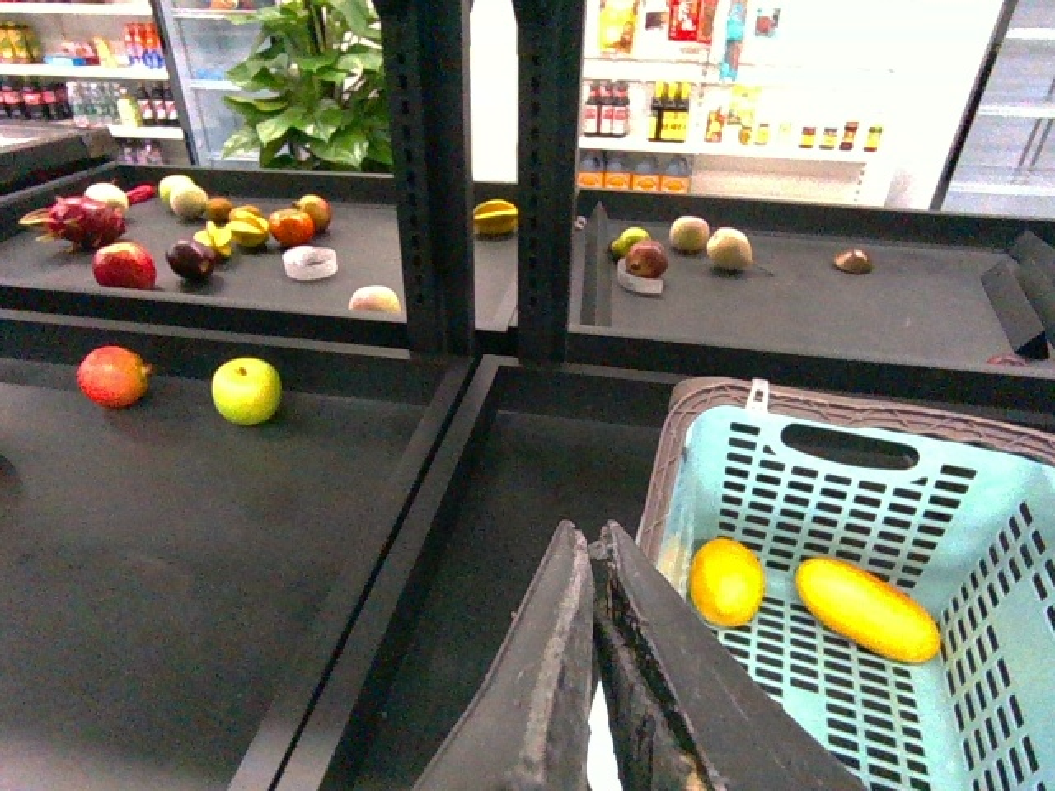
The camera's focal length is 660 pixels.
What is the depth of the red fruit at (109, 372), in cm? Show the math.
Physical size ≈ 8.7 cm
Endpoints: (89, 352), (138, 401)
Size in the image = √((138 - 89)² + (401 - 352)²) = 69 px
Distance from the camera = focal length · physical size / size in the image = 660 · 8.7 / 69 = 83.2 cm
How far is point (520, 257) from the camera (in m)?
0.801
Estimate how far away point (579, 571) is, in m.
0.083
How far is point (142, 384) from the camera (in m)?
0.869
